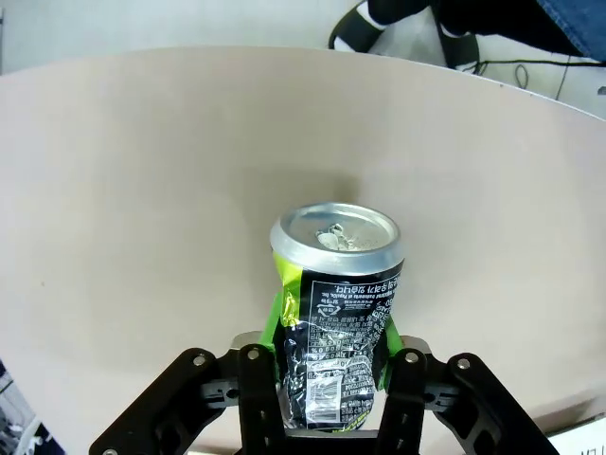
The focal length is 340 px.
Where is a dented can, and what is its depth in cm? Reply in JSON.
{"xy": [337, 251], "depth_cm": 10.7}
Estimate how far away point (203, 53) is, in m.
0.14
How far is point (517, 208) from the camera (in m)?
0.18
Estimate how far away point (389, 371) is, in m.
0.11
